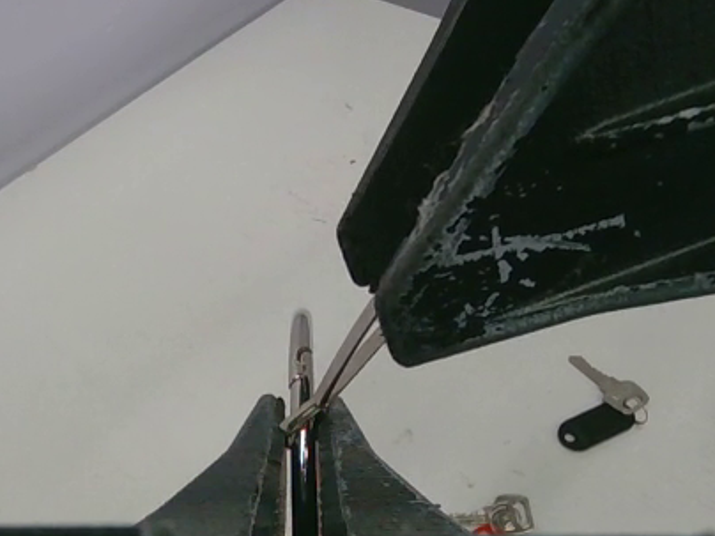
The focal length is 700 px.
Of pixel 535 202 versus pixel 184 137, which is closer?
pixel 535 202

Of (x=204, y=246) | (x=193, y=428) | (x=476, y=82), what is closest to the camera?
(x=476, y=82)

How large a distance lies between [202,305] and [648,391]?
31.3cm

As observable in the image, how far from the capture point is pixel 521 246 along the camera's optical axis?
0.096 metres

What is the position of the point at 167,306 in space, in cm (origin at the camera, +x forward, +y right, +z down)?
(52.5, -14.6, 3.0)

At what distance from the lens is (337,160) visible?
0.617 m

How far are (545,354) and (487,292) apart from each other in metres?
0.381

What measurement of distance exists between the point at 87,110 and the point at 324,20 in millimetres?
273

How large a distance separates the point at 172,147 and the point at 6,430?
30.9 cm

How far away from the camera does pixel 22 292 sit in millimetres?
552

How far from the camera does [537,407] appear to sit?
0.435 metres

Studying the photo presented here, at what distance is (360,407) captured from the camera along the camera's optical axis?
44.7 cm

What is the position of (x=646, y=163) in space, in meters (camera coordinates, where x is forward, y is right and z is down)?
(0.095, 0.038, -0.013)

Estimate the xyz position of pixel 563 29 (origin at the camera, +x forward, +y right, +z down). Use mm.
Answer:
(89, 25, -29)

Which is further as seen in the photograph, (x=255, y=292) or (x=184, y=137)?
(x=184, y=137)

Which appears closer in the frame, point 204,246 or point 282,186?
point 204,246

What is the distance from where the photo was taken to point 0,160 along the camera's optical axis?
0.664 metres

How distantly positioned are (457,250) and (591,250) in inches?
0.75

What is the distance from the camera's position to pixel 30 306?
54.1 cm

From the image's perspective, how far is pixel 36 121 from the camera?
67.8cm

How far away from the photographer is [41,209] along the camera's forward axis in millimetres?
619

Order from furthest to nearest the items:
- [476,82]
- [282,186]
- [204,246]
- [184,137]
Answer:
[184,137] > [282,186] > [204,246] > [476,82]

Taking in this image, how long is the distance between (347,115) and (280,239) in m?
0.163
